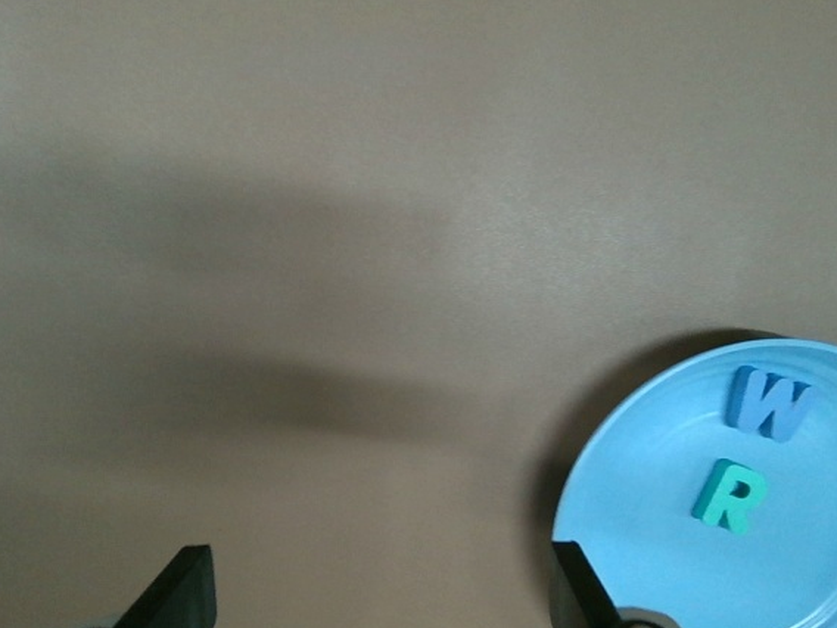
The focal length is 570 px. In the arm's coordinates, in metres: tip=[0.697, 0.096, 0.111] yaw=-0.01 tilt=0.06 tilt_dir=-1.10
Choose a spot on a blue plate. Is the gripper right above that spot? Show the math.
Blue plate: at (830, 608)
Where the gripper would land: (388, 427)
Error right in the image ≈ 0.227 m
Error up in the image ≈ -0.102 m
Image right, in the arm's axes = (cos(yaw), sin(yaw)) = (cos(-0.01), sin(-0.01)) = (1.000, -0.010)
Image up, in the arm's axes = (-sin(yaw), cos(yaw)) = (0.010, 1.000)
Move = error right · image right + error up · image up = 0.227 · (1.000, -0.010) + (-0.102) · (0.010, 1.000) = (0.226, -0.104) m
New position = tip + move = (0.697, 0.096) + (0.226, -0.104) = (0.923, -0.008) m
Length of the move = √(0.226² + (-0.104)²) = 0.249 m
Lined up (within 0.02 m)? 0.249 ≥ 0.02, so no
